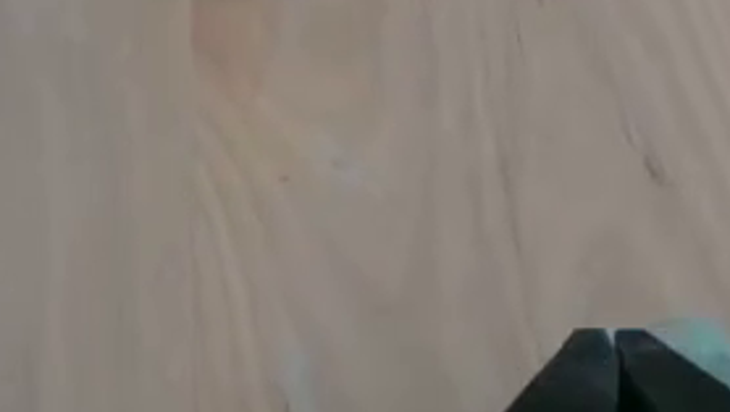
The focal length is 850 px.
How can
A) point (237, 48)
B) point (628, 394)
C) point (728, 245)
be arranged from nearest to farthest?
point (628, 394)
point (728, 245)
point (237, 48)

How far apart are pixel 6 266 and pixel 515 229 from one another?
0.240ft

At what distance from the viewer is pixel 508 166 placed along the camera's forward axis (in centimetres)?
13.3

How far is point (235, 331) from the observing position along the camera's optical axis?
125 mm

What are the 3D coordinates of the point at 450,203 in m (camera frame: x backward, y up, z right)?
(-0.131, 0.000, 0.013)

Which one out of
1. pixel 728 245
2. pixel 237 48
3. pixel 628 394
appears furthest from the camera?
pixel 237 48

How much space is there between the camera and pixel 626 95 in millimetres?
136

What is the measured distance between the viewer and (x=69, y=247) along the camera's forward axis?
0.433ft

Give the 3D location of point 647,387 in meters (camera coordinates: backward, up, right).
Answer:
(-0.082, -0.018, 0.029)

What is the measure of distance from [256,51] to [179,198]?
0.028 m

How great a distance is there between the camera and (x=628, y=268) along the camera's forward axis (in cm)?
12.4

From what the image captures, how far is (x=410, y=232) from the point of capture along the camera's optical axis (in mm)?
129

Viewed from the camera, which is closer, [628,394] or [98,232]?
[628,394]

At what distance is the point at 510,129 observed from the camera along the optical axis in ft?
0.444

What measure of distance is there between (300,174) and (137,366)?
36mm

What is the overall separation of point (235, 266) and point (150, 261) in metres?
0.012

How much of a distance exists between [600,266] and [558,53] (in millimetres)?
39

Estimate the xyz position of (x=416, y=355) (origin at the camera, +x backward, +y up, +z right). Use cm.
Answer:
(-12.1, -2.1, 0.8)

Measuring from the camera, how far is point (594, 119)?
135 mm

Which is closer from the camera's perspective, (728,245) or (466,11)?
(728,245)

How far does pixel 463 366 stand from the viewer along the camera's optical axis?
0.120 metres
